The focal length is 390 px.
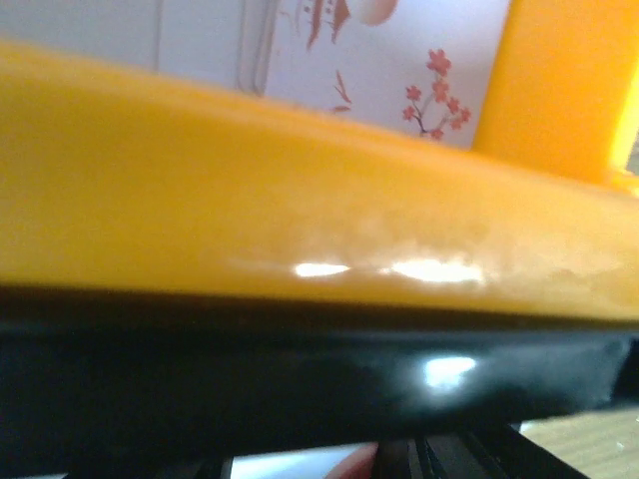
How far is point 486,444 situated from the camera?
0.057m

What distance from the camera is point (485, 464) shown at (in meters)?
0.055

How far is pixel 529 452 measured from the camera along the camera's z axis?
54 millimetres
